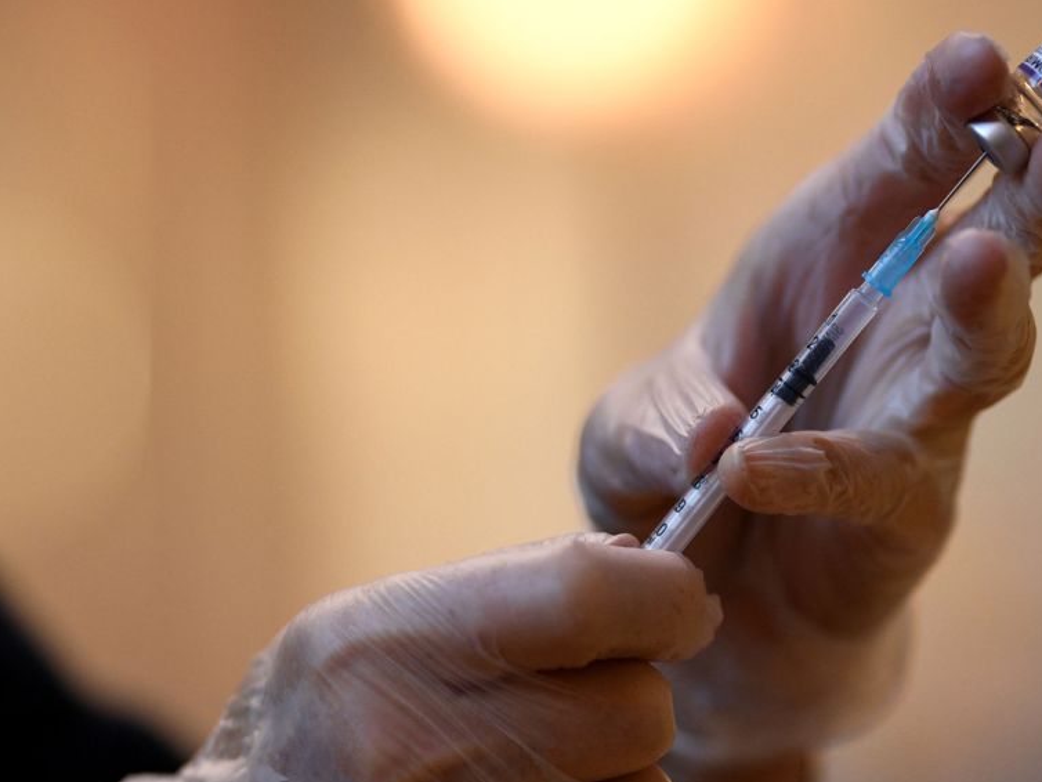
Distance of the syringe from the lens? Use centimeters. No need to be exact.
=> 37 centimetres.
